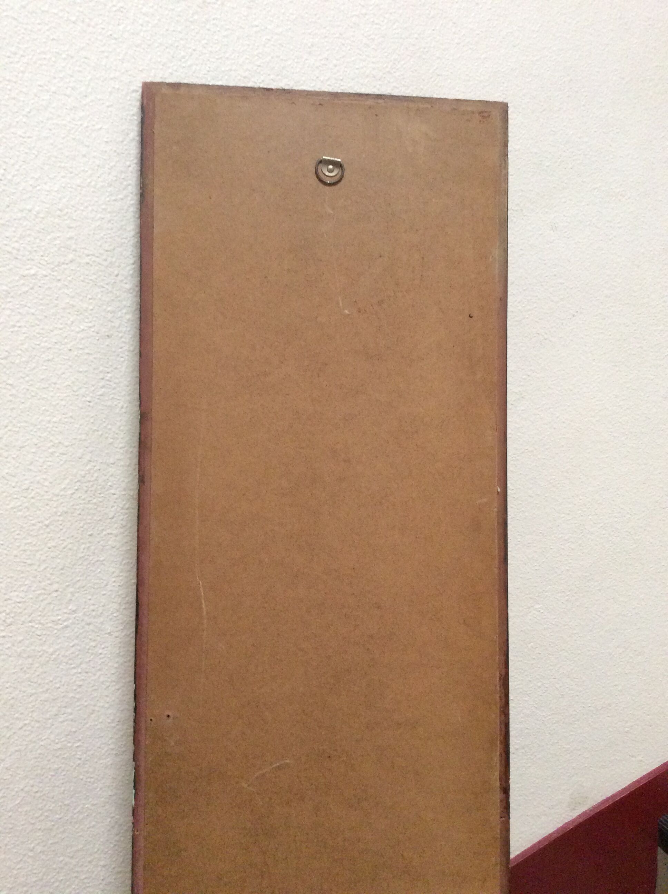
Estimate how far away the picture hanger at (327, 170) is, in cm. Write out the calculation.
Edges: (314, 170), (344, 170)
Actual size ≈ 2.6 cm
Apparent size = 344 - 314 = 30 px
Focal length ≈ 820 px
Depth = focal length × actual size / apparent size = 820 × 2.6 / 30 = 71.1 cm
